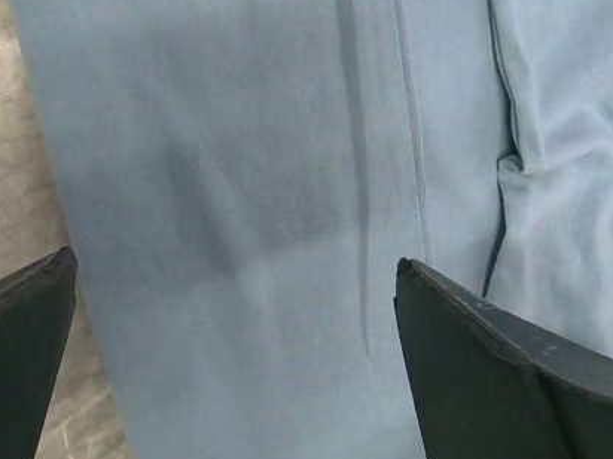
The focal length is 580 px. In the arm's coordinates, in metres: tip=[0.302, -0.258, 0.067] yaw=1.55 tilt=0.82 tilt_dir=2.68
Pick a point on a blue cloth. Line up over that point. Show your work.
Blue cloth: at (323, 61)
Spot straight below the gripper: (175, 229)
Error right in the image ≈ 0.054 m
Error up in the image ≈ 0.057 m
Image right, in the arm's axes = (cos(yaw), sin(yaw)) = (cos(1.55), sin(1.55)) = (0.021, 1.000)
Image up, in the arm's axes = (-sin(yaw), cos(yaw)) = (-1.000, 0.021)
Move = error right · image right + error up · image up = 0.054 · (0.021, 1.000) + 0.057 · (-1.000, 0.021) = (-0.056, 0.055) m
Goal = tip + move = (0.302, -0.258) + (-0.056, 0.055) = (0.246, -0.203) m
Distance to move = √((-0.056)² + 0.055²) = 0.078 m
Lined up before the move (within 0.02 m)? 0.078 ≥ 0.02, so no
